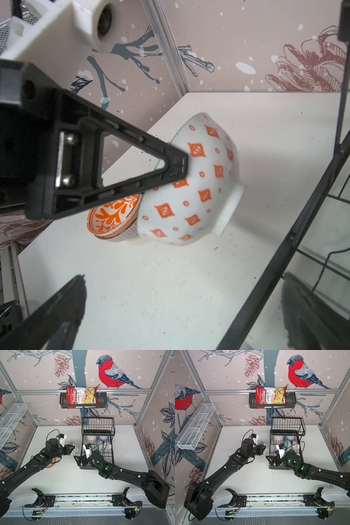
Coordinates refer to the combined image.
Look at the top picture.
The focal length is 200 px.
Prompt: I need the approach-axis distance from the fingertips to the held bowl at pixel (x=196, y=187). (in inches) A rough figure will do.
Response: 2

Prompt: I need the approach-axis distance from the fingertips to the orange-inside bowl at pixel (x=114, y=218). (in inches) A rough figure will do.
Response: 10

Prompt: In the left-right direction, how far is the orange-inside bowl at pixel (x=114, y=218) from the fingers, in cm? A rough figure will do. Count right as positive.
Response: -14

